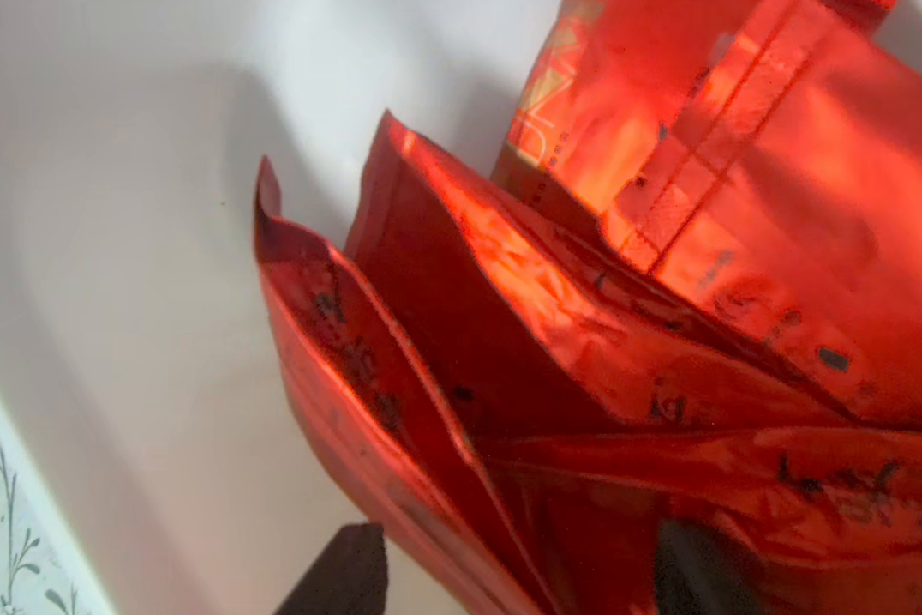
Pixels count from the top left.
From this vantage point, how far off is the piled tea bags at column 860, row 263?
=> I'd estimate 9.1 centimeters.
How do I reposition the tool tip sideways and up or down so it's aimed at the piled tea bags at column 860, row 263?
=> Needs 5.3 centimeters right and 4.3 centimeters up to point at the piled tea bags at column 860, row 263.
